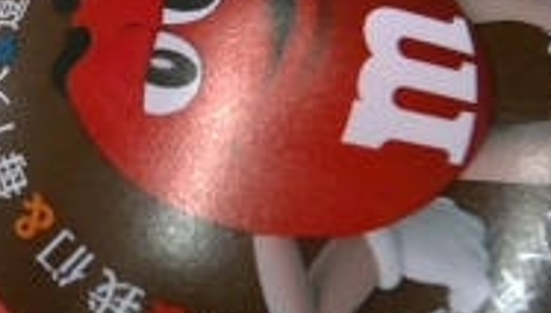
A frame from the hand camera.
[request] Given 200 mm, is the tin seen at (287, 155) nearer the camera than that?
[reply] Yes.
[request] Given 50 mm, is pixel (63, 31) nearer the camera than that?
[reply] No.
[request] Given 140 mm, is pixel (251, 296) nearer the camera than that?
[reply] Yes.
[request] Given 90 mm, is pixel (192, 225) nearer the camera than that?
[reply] Yes.
